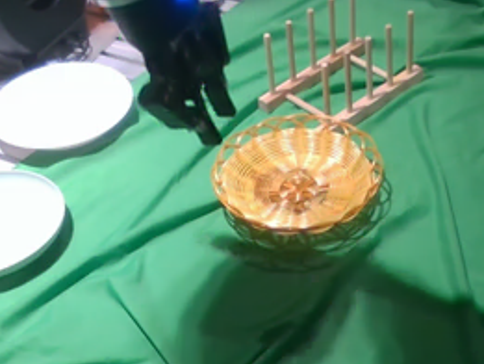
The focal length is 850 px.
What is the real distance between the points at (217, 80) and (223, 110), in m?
0.04
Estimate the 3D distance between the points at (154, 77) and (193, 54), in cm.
5.4
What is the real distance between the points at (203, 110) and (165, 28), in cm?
9.4
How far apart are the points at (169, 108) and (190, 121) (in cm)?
3.0
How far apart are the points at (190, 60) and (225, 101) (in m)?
0.09
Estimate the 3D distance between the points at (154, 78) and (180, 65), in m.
0.03
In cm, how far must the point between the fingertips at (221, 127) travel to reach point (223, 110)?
2.1
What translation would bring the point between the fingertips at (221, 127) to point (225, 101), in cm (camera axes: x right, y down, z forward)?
0.4, -2.5, -0.3
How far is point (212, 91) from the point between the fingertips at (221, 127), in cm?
3.5
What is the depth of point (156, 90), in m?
0.74
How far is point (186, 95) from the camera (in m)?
0.78
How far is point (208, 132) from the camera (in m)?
0.82
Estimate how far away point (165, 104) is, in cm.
74.7
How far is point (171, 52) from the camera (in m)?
0.75
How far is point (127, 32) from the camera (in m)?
0.73
